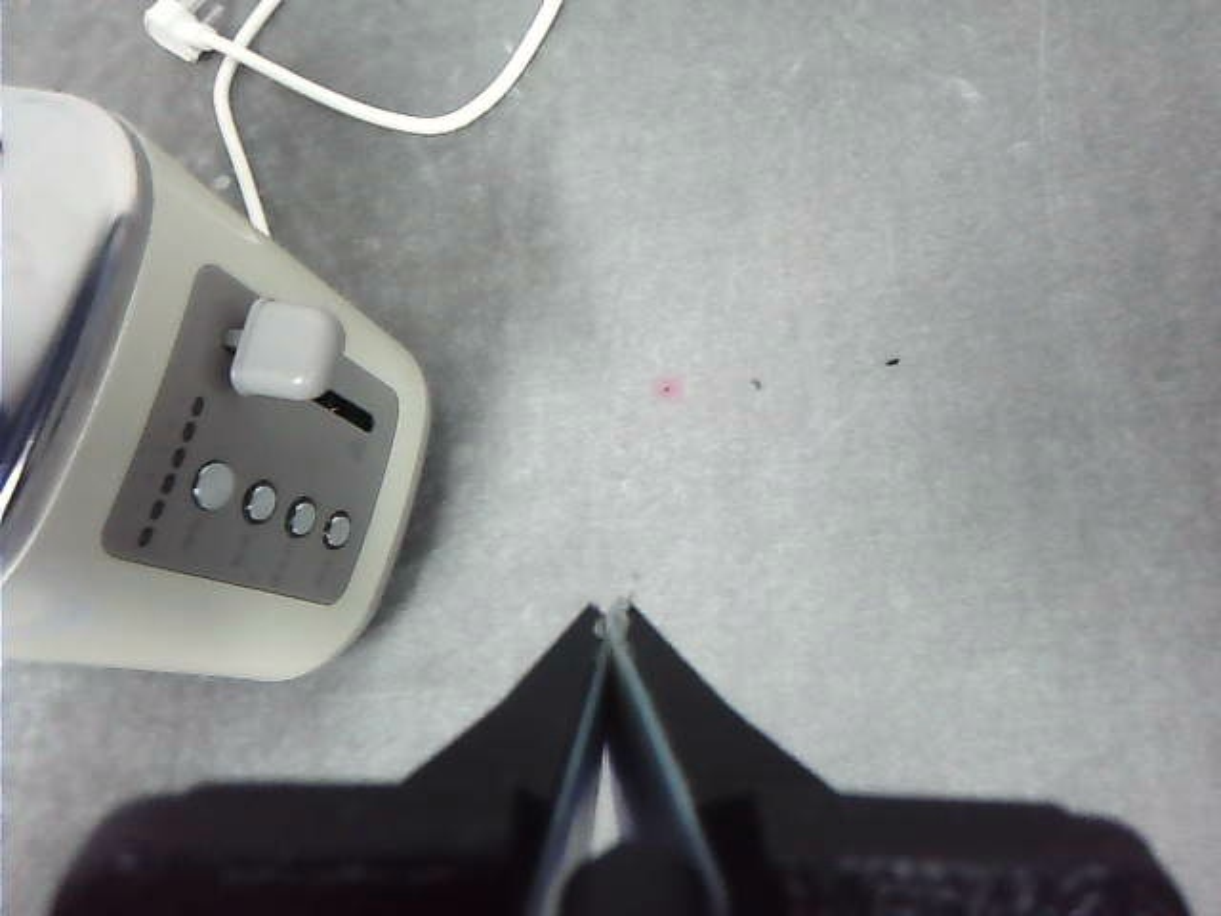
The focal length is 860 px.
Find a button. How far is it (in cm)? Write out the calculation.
Pixel: (214, 481)
Endpoints: (213, 462), (213, 510)
Span in pixels = 510 - 462 = 48 px
Physical span ≈ 1.4 cm
Distance from the camera = focal length · physical span / span in pixels = 860 · 1.4 / 48 = 25.1 cm
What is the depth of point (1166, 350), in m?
0.31
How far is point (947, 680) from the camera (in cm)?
29.7
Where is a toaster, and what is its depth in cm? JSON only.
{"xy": [214, 430], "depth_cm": 24.3}
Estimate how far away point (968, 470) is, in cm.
31.5
